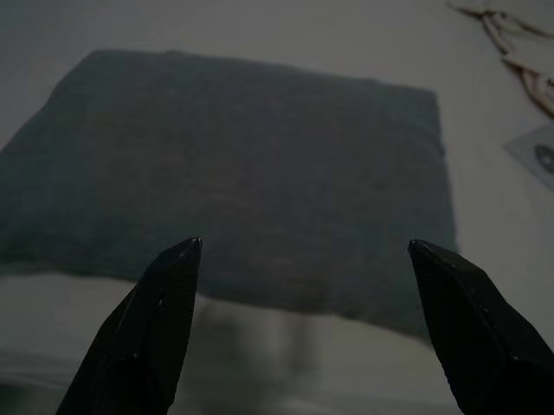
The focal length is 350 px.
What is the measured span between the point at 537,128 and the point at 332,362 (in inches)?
17.49

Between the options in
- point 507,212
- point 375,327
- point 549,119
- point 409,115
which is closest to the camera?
point 375,327

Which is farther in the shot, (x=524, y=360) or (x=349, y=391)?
(x=349, y=391)

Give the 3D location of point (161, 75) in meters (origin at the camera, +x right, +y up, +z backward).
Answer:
(-0.098, 0.111, -0.305)

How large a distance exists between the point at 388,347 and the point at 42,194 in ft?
0.929

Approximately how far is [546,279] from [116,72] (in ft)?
1.480

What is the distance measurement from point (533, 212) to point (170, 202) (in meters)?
0.396

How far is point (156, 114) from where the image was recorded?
0.272 metres

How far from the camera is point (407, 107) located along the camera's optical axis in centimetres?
33.7

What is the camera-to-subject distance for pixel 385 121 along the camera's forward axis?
1.017 ft

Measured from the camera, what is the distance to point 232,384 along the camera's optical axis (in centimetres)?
26.8

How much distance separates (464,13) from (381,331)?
0.658 meters

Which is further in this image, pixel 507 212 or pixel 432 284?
pixel 507 212

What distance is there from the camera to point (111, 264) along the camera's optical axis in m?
0.262

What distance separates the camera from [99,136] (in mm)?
271

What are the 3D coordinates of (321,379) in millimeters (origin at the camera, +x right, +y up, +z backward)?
(36, -134, -269)

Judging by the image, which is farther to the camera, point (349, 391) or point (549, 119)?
point (549, 119)

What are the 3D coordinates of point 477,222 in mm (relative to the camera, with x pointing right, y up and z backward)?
(222, -20, -384)

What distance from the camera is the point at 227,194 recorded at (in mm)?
242

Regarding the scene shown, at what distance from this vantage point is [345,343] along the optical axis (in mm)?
277

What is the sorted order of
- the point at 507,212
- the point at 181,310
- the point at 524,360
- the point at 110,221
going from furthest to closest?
1. the point at 507,212
2. the point at 110,221
3. the point at 181,310
4. the point at 524,360

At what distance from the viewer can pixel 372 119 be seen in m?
0.307

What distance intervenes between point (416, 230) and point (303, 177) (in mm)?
95
